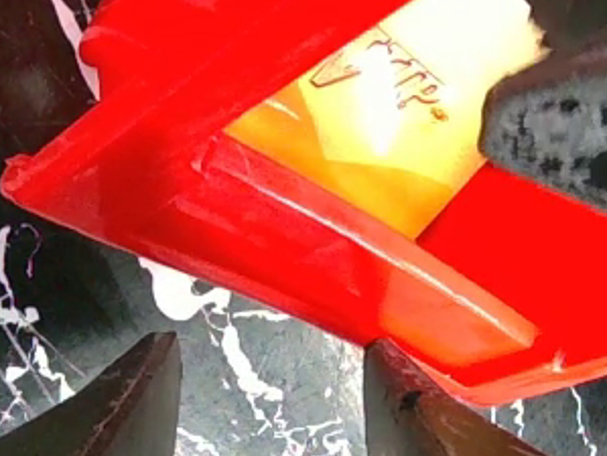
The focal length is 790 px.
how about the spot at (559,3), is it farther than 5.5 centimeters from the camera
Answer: Yep
